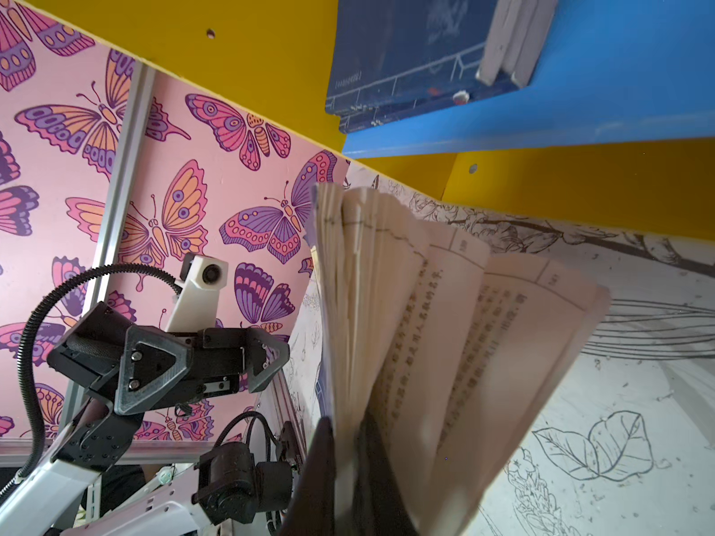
The estimated depth of the spot at pixel x=438, y=128 from the camera is 167 millimeters.
Seen from the camera, the spot at pixel x=292, y=412 lies further off than the spot at pixel x=119, y=420 by about 279 millimeters.
The camera depth at the spot at pixel x=478, y=65 is 112 millimeters.
For the spot at pixel x=64, y=240 versus the spot at pixel x=250, y=488, the deeper object is the spot at pixel x=64, y=240.
Measured point to point, the spot at pixel x=438, y=128 and the spot at pixel x=39, y=162 are 679 millimeters apart.
Along the camera's viewing axis, the spot at pixel x=39, y=162 is 487 millimeters out.
